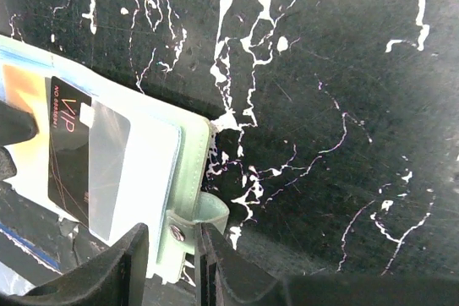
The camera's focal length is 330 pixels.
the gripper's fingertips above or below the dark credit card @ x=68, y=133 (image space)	below
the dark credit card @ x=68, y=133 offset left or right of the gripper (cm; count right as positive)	-5.6
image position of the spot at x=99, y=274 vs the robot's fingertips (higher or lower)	lower
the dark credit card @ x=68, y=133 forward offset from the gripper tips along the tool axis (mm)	57
